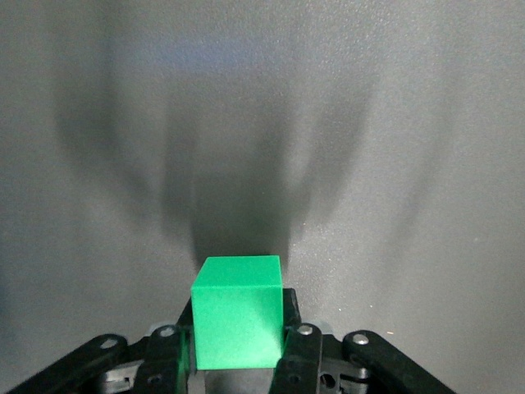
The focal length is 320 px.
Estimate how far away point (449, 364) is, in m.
0.204
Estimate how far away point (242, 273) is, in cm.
13.8
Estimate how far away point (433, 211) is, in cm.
16.5
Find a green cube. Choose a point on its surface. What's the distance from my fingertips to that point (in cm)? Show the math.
Where the fingertips would meet: at (245, 320), depth: about 16.4 cm
Green cube: at (235, 290), depth: about 12.4 cm
Ahead = object depth - fingertip depth = 12.4 - 16.4 = -4.0 cm
Right of the fingertips: about -0.1 cm
Down from the fingertips: about -2.7 cm
Total distance = sqrt(ahead^2 + right^2 + down^2) = sqrt((-4.0)^2 + (-0.1)^2 + (-2.7)^2) = 4.8 cm
